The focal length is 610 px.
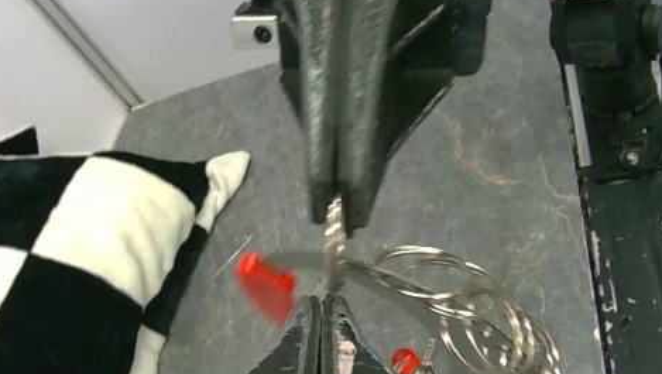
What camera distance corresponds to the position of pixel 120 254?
0.64 m

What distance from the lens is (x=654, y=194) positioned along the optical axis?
539mm

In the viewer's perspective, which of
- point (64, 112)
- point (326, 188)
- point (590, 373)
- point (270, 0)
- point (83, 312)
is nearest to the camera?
point (326, 188)

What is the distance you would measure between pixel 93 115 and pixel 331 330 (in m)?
1.02

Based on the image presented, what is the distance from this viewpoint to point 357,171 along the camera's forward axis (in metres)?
0.12

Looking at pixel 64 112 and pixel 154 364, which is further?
pixel 64 112

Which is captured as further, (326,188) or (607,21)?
(607,21)

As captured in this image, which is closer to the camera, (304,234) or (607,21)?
(607,21)

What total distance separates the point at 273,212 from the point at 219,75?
40.4 centimetres

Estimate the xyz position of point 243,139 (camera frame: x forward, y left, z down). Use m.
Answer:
(0.873, 0.125, -0.066)

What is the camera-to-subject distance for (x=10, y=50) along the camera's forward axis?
916 millimetres

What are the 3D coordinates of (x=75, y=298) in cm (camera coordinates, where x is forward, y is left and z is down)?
(59.3, 25.2, 11.0)

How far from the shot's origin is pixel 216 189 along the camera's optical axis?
0.78 metres

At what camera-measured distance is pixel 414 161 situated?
69.7 centimetres

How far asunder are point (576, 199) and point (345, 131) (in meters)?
0.50

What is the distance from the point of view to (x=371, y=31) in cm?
12.8

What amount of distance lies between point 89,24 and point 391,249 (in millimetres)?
683

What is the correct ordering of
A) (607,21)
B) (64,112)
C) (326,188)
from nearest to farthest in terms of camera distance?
(326,188), (607,21), (64,112)

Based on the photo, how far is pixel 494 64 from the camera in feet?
2.44

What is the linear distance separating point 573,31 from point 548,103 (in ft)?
0.49

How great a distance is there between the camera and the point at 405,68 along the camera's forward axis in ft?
0.58

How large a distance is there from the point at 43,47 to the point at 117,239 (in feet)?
1.58

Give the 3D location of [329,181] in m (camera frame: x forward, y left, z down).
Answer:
(0.122, 0.000, -0.001)
